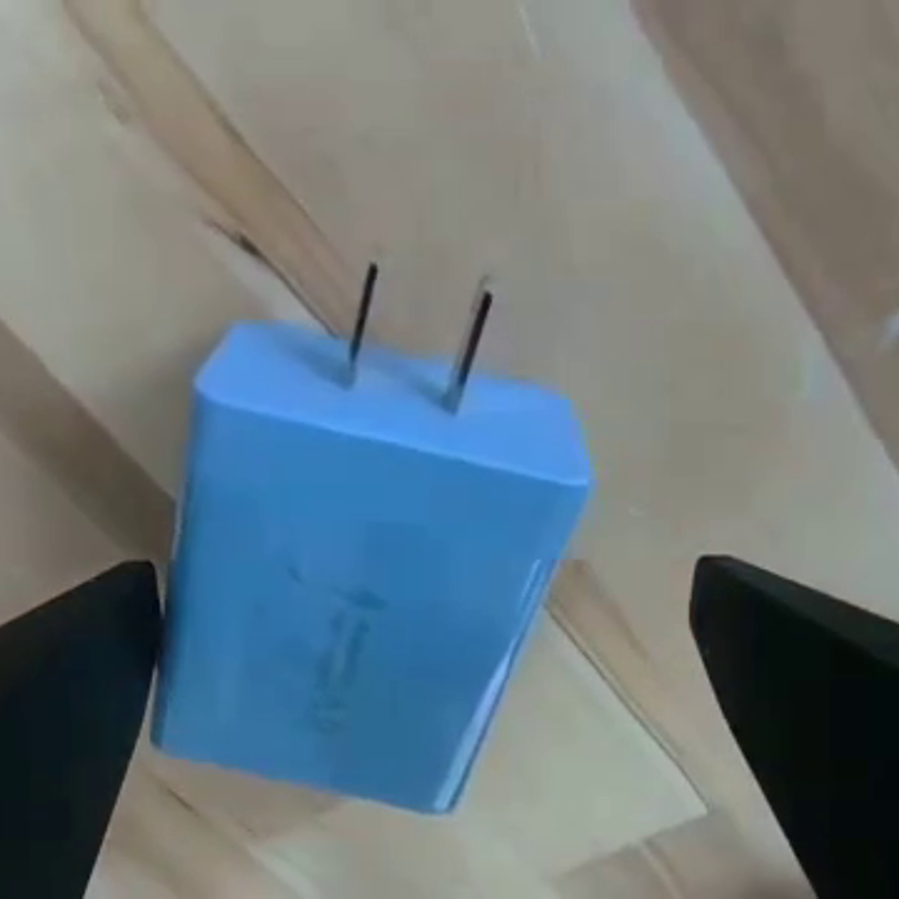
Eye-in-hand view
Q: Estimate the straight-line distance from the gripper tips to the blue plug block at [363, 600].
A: 1.8 centimetres
